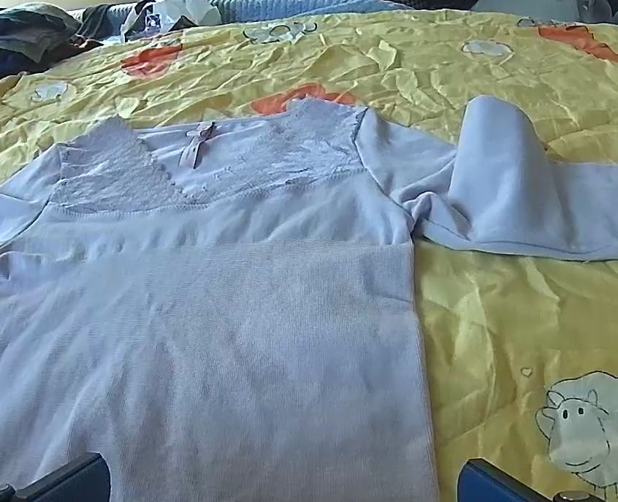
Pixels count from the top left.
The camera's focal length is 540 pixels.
Please estimate how far the point at x=337, y=232 lies from the point at x=562, y=402. Measure in millimetres. Digits only. 159
Checking: how far is the point at x=456, y=66 from the point at x=44, y=142? Measure in millimetres. Digits only. 434
Could you estimate how far the point at x=120, y=348 is from the camera? Measure in millimetres. Digits only. 260
Between the point at x=562, y=402 and the point at x=44, y=142, what's closest to the camera? point at x=562, y=402
Let me know how far beyond the point at x=337, y=232 the point at x=456, y=66 sits along the viewing direction. Measure in millimetres. Digits only. 241
Report the depth value at the point at x=337, y=395. Measure in millimetres. Digits only. 225
